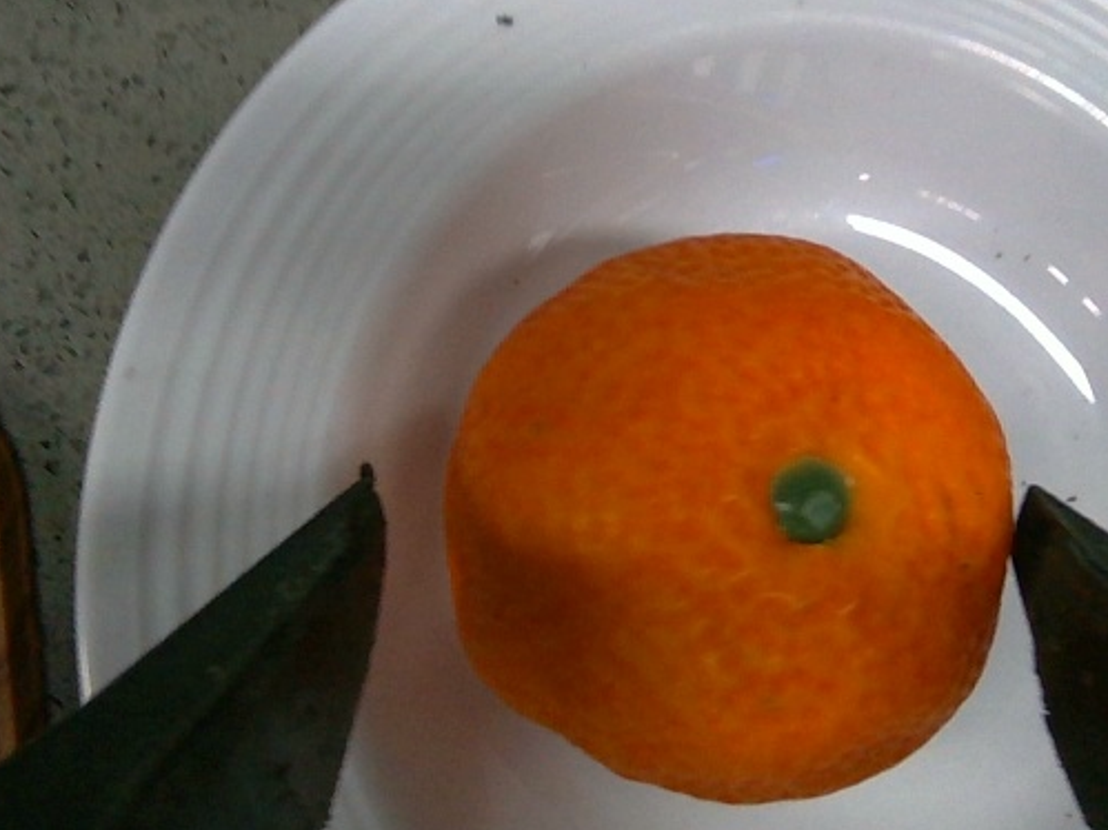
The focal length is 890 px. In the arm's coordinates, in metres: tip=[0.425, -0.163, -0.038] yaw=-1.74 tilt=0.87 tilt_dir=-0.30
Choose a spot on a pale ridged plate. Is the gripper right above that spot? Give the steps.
Pale ridged plate: at (236, 320)
Where the gripper would land: (699, 516)
Gap right in the image ≈ -0.058 m
Gap up in the image ≈ 0.027 m
Image right, in the arm's axes = (cos(yaw), sin(yaw)) = (cos(-1.74), sin(-1.74)) = (-0.168, -0.986)
Image up, in the arm's axes = (-sin(yaw), cos(yaw)) = (0.986, -0.168)
Move = gap right × image right + gap up × image up = -0.058 × (-0.168, -0.986) + 0.027 × (0.986, -0.168) = (0.036, 0.053) m
Goal = tip + move = (0.425, -0.163) + (0.036, 0.053) = (0.461, -0.110) m
Length of the move = √(0.036² + 0.053²) = 0.064 m
Lined up (within 0.02 m)? 0.064 ≥ 0.02, so no
